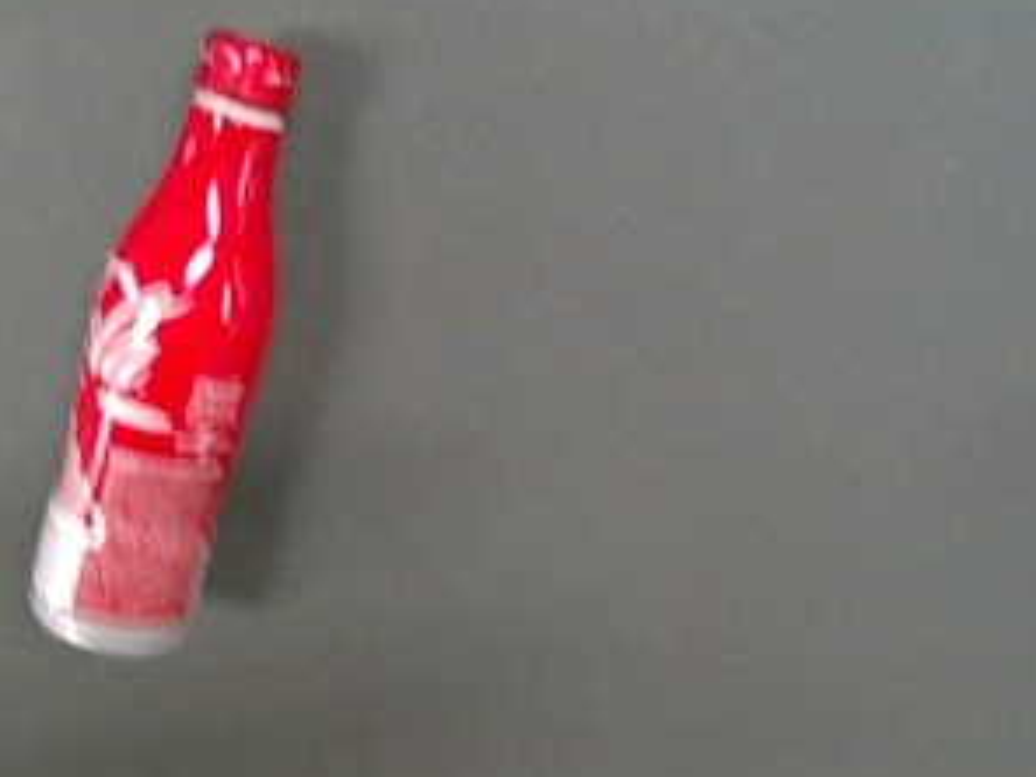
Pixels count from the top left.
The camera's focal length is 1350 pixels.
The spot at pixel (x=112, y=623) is 52mm above the work surface.
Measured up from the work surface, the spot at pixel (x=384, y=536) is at 0mm.
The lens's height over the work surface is 429mm.
